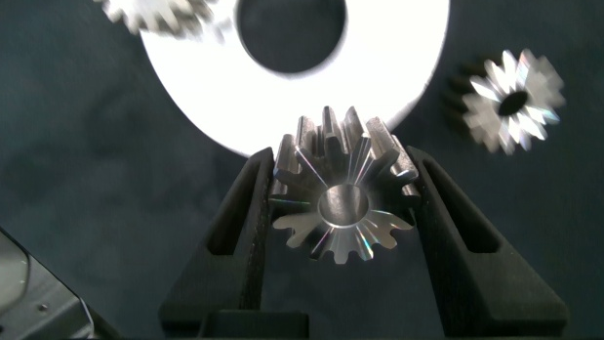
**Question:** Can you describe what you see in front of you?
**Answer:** Two black gripper fingers are holding a shiny metal gear above a dark surface. Behind it lies a bright white ring with a dark round centre, with another toothed metal piece at the upper left and one to the right. Part of a grey object shows in the lower left corner.

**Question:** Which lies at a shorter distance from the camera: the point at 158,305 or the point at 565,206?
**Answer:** the point at 565,206

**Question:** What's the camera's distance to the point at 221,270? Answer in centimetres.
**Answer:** about 7.2 centimetres

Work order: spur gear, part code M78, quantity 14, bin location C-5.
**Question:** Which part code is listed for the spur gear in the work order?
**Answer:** The part code listed for the spur gear is M78.

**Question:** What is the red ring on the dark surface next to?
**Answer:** The ring is white, not red; metal gears are near it.

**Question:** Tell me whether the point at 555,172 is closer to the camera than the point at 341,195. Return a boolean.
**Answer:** false

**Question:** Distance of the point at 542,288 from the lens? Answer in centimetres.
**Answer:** about 6.5 centimetres

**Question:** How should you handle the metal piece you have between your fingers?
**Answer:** Keep a steady, even grip on its sides so it doesn't slip or tilt, and avoid knocking its teeth against anything.

